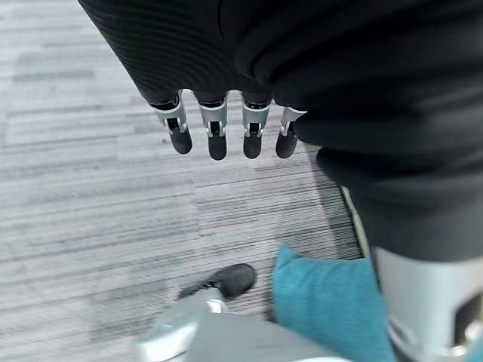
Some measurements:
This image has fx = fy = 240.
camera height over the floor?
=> Around 56.8 centimeters.
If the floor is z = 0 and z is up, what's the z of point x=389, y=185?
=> Around 51.9 centimeters.
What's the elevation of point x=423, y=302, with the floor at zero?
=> Around 50.3 centimeters.
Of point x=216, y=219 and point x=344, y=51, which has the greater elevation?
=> Point x=344, y=51.
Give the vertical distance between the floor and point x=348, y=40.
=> Around 53.2 centimeters.
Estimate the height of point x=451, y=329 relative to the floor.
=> Around 50.2 centimeters.
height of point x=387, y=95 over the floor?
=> Around 53.0 centimeters.
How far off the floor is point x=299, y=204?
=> Around 0.0 centimeters.
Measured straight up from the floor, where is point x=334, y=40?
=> Around 53.1 centimeters.
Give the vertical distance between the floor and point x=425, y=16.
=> Around 54.1 centimeters.
